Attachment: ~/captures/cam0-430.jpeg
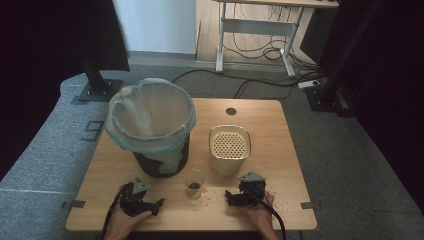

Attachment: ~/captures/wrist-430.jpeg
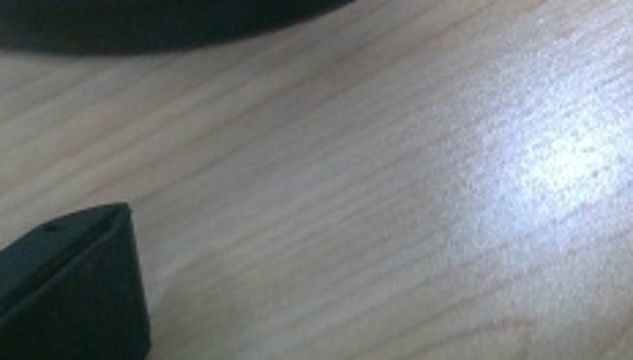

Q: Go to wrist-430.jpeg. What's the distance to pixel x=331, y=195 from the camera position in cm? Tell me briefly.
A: Close to 11.9 cm.
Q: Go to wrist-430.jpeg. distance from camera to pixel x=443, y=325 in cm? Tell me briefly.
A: 10.4 cm or so.
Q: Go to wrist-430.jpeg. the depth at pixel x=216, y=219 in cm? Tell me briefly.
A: The depth is 11.9 cm.
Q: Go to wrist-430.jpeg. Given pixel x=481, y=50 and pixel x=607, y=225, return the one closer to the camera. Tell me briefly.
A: Pixel x=607, y=225 is the nearer one.
